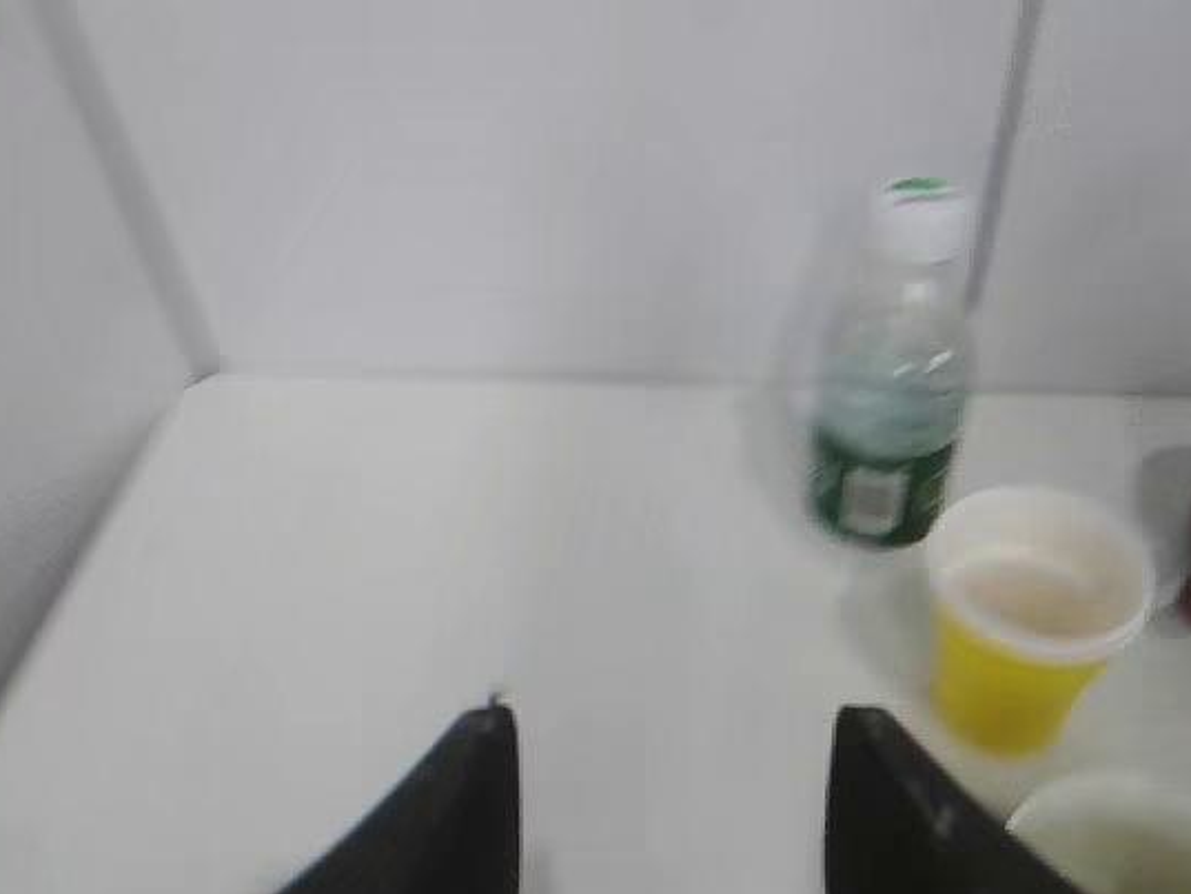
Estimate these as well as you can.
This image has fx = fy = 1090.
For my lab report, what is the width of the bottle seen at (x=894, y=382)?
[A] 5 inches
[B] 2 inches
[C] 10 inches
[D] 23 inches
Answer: B
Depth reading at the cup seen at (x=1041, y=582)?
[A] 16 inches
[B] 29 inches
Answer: A
